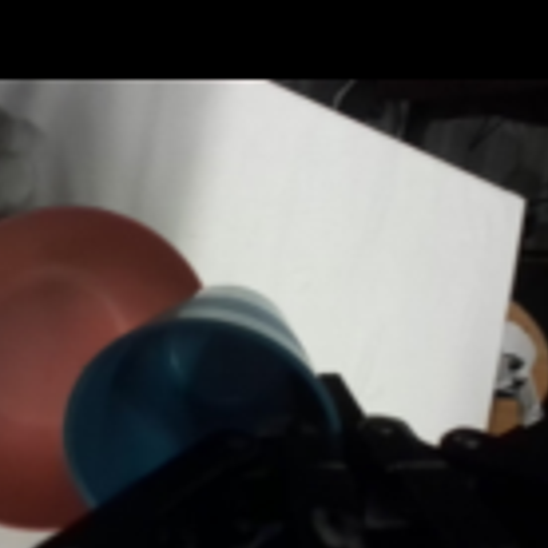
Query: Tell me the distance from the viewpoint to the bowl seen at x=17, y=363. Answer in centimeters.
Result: approx. 27.5 centimetres
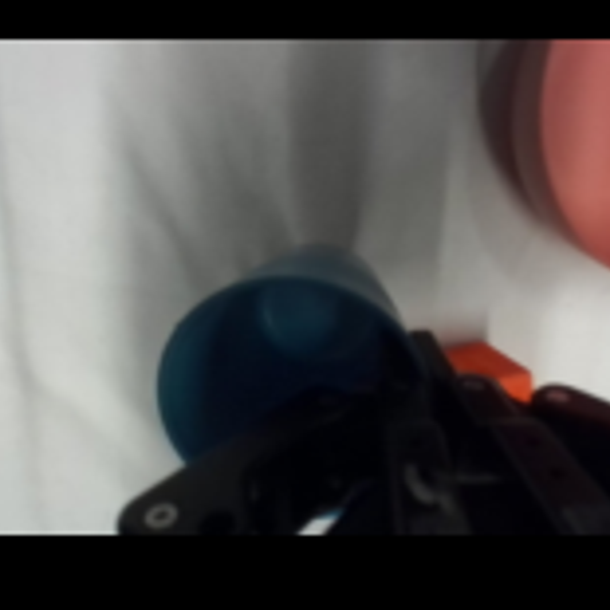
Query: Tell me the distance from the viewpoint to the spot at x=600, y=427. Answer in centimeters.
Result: approx. 10.3 centimetres
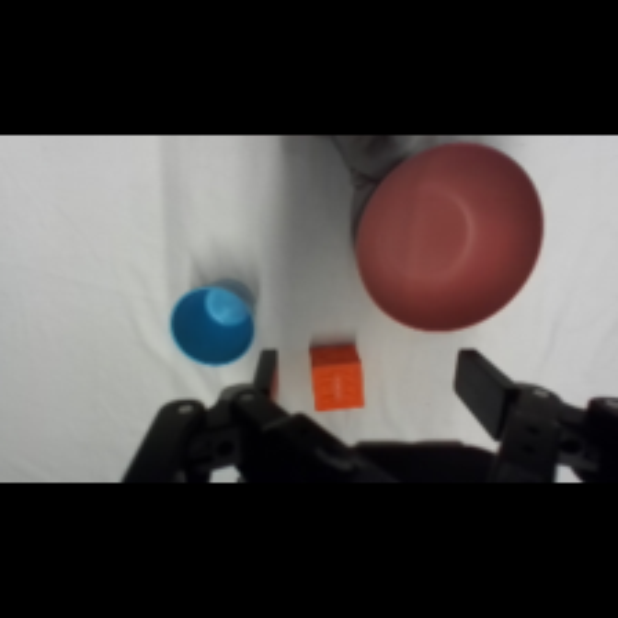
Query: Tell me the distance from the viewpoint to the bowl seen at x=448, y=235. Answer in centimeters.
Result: approx. 36.7 centimetres
